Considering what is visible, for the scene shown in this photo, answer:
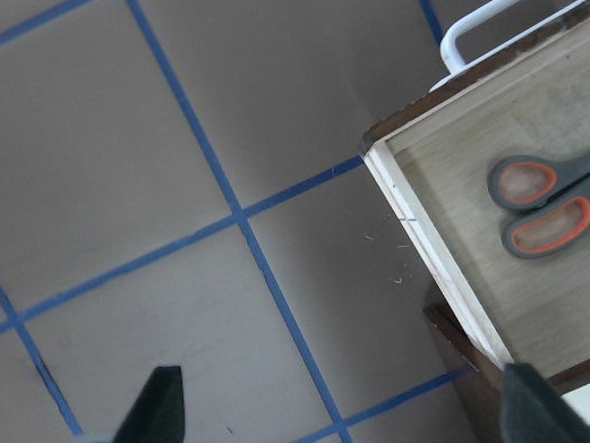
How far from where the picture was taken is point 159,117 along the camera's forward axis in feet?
1.614

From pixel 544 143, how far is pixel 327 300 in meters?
0.239

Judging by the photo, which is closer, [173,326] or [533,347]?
[533,347]

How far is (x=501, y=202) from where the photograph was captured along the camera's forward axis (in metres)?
0.380

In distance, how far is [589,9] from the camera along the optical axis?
0.337 meters

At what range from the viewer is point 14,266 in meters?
0.503

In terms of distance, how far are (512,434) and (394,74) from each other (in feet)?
1.329

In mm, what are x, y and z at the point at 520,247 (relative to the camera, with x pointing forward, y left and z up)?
(385, -167, -19)

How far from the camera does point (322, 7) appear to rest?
0.486 m

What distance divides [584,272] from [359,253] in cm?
19.5

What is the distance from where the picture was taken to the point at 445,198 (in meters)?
0.392

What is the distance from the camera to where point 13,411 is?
516 mm

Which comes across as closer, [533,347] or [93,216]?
[533,347]

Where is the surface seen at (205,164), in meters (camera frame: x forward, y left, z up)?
(0.497, 0.085, 0.054)

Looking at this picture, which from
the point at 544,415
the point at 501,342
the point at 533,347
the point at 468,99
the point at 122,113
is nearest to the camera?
the point at 544,415

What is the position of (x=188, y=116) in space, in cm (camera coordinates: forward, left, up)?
(49.2, 10.0, 9.9)

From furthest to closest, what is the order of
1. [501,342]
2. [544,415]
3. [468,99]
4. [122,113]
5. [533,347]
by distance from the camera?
1. [122,113]
2. [533,347]
3. [468,99]
4. [501,342]
5. [544,415]

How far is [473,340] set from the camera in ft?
1.270

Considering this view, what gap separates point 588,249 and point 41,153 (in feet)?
1.560

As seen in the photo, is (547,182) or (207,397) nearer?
(547,182)

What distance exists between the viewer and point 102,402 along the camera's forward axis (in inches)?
20.33

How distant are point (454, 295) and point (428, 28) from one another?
266mm

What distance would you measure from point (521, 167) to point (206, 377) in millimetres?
346
